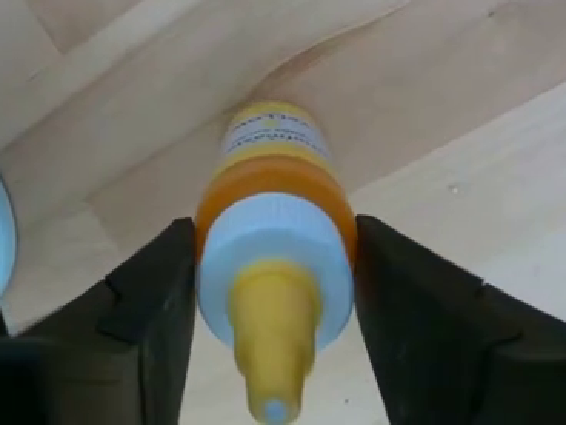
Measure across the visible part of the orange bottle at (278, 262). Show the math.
True size ≈ 2.7 cm
Opposite edges: (200, 262), (352, 262)
Apparent size = 352 − 200 = 152 px
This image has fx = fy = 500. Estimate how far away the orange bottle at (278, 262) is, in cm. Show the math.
Distance = focal length × true size ÷ apparent size = 500 × 2.7 ÷ 152 = 8.9 cm
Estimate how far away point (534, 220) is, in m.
0.173
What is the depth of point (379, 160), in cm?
17.1
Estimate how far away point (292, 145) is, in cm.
11.6
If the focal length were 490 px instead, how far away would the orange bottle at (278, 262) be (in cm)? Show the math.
Distance = focal length × true size ÷ apparent size = 490 × 2.7 ÷ 152 = 8.7 cm
